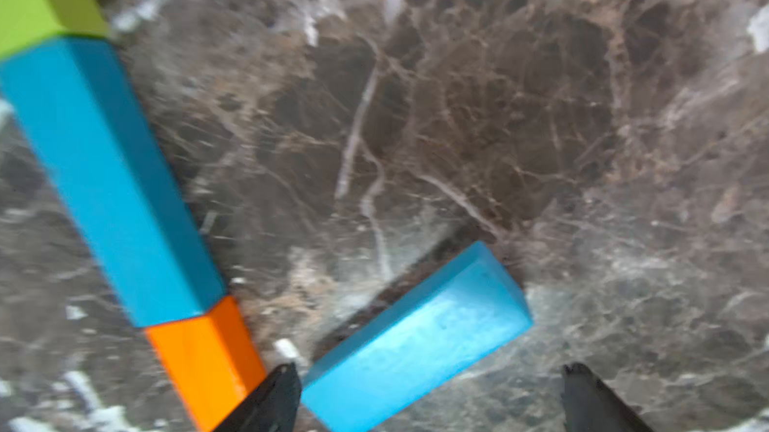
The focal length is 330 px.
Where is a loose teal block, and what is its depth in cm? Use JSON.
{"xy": [415, 339], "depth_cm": 11.1}
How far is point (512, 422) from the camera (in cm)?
13.9
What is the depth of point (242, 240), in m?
0.125
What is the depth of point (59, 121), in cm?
10.1
